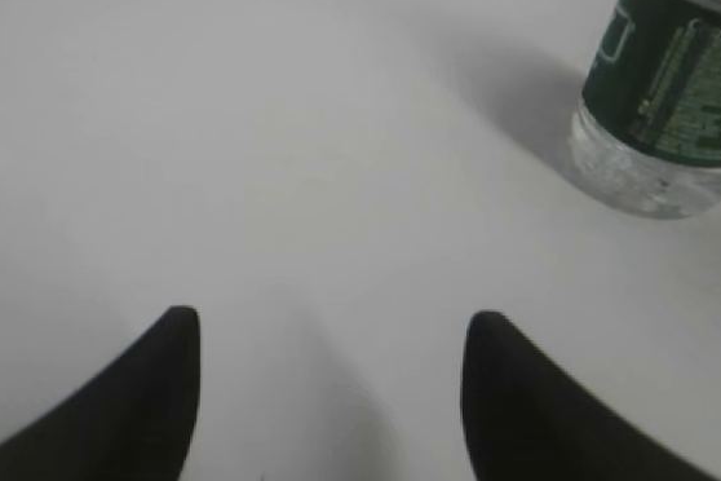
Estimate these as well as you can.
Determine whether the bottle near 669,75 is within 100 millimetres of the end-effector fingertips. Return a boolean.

false

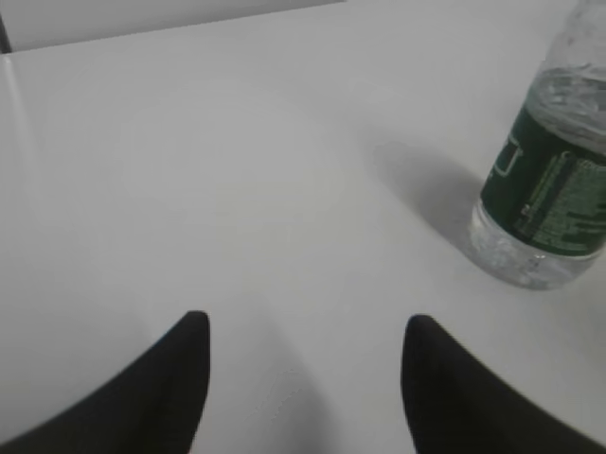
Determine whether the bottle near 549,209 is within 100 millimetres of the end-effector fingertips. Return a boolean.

false

